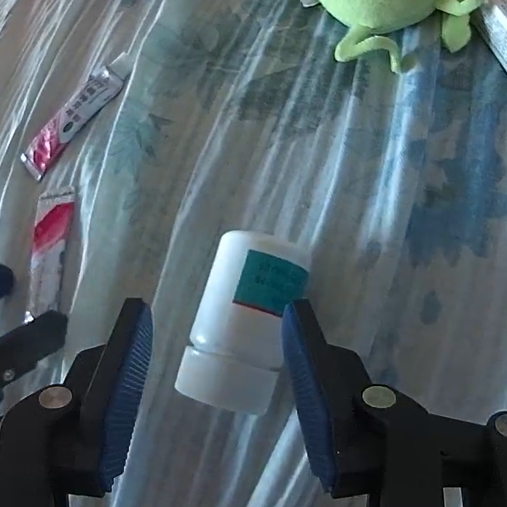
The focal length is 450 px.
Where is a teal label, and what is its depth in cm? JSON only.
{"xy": [271, 282], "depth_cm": 13.9}
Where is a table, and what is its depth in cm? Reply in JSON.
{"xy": [481, 352], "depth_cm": 12.4}
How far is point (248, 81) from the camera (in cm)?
21.3
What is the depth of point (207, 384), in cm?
13.2
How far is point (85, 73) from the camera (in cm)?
27.2
